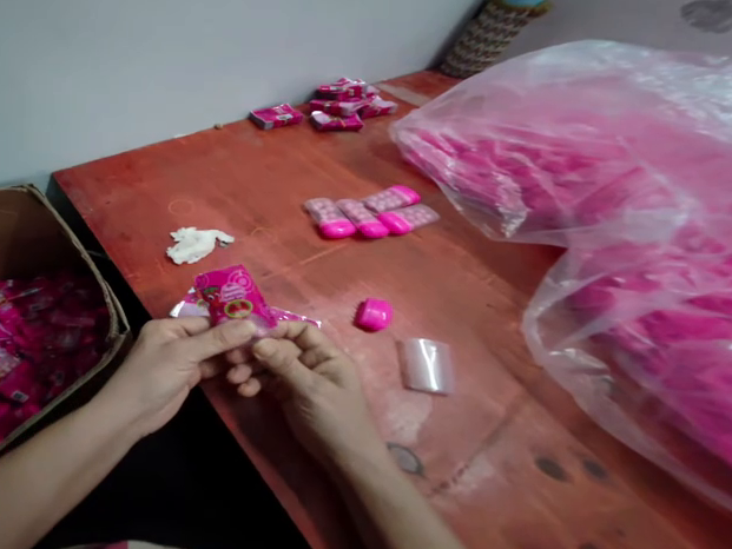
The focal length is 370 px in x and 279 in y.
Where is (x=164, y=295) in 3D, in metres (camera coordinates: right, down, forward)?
(-0.188, 0.037, 0.341)

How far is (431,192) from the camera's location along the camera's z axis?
559 millimetres

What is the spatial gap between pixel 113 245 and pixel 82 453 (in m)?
0.249

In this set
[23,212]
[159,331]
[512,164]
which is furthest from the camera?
[512,164]

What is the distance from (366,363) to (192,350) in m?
0.182

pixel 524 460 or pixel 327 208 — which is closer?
pixel 524 460

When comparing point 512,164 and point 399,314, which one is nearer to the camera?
point 399,314

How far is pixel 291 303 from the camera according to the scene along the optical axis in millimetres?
393

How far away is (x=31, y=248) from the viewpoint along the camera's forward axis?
1.476 feet

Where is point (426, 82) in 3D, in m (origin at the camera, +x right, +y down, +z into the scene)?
(0.127, -0.497, 0.769)

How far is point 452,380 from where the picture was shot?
0.414 m

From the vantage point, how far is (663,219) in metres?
0.459

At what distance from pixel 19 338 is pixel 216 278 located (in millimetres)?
495

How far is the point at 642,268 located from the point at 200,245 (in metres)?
0.416

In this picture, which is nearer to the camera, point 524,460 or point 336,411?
point 336,411

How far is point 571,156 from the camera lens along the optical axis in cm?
53.9

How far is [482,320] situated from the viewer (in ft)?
1.535

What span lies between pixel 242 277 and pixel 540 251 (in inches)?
15.51

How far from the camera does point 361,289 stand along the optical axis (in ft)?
1.427

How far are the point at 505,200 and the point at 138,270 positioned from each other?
43.7 cm

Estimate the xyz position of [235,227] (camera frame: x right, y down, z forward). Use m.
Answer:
(-0.141, -0.067, 0.417)

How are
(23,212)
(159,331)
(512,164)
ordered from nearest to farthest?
(159,331), (23,212), (512,164)

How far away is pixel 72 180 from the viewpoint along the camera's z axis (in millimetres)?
366
